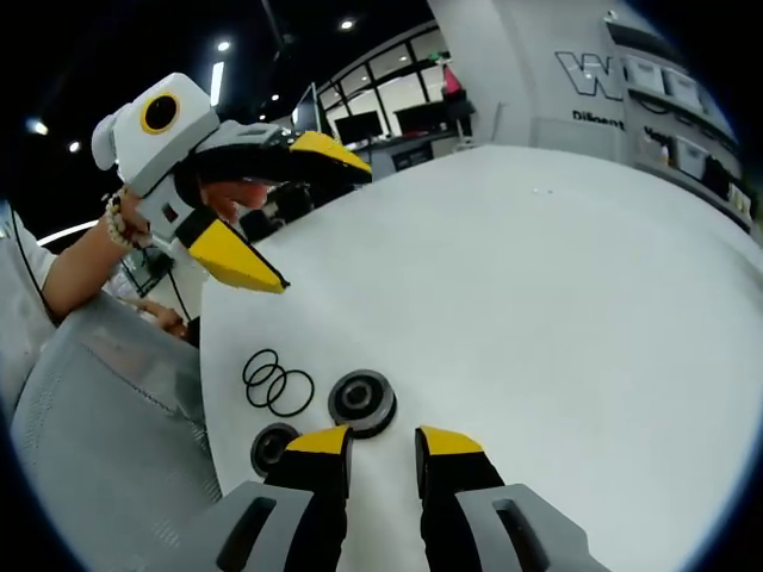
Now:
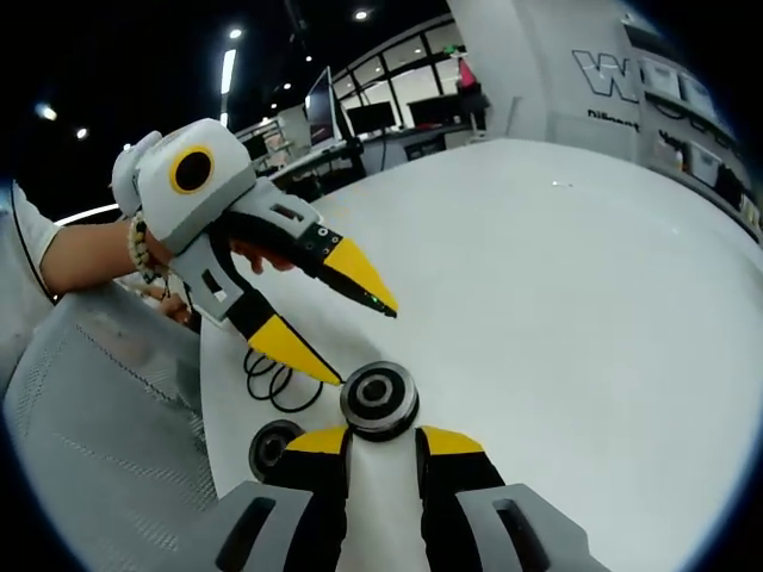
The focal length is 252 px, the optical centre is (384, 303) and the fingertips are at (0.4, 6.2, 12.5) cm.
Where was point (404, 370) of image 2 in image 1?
[384, 377]
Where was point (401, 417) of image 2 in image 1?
[380, 416]
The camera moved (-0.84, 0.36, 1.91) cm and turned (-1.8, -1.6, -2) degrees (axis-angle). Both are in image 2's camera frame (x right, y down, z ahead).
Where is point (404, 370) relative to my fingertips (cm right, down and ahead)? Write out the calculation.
In image 1: (384, 377)
Lens distortion: too large to triangulate
Estimated depth ≈ 13.1 cm
Right of the camera = (x - centre x) · depth / focal length = (404 - 384) · 13.1 / 252 = 1.0 cm
Down from the camera = (y - centre y) · depth / focal length = (370 - 303) · 13.1 / 252 = 3.5 cm
From the fingertips = (right, down, depth) - fingertips = (1.0, 3.5, 13.1) - (0.4, 6.2, 12.5) = (0.6, -2.7, 0.6) cm
Between the fingers? no
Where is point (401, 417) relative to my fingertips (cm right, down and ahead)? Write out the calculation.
In image 1: (380, 416)
Lens distortion: too large to triangulate
Estimated depth ≈ 11.5 cm
Right of the camera ≈ 0.8 cm
Down from the camera ≈ 5.6 cm
From the fingertips = (right, down, depth) - fingertips = (0.8, 5.6, 11.5) - (0.4, 6.2, 12.5) = (0.4, -0.6, -1.0) cm
Between the fingers? yes
